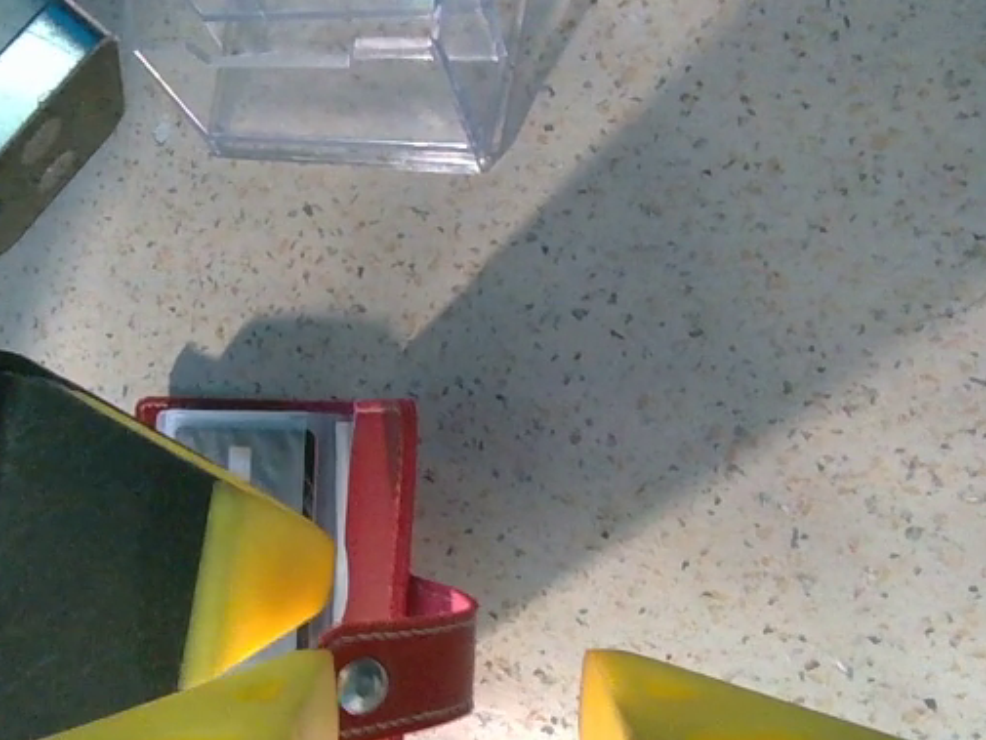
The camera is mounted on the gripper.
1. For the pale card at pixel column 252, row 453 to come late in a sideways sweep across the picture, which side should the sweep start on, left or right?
Right.
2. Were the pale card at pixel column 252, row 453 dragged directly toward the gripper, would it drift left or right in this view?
Right.
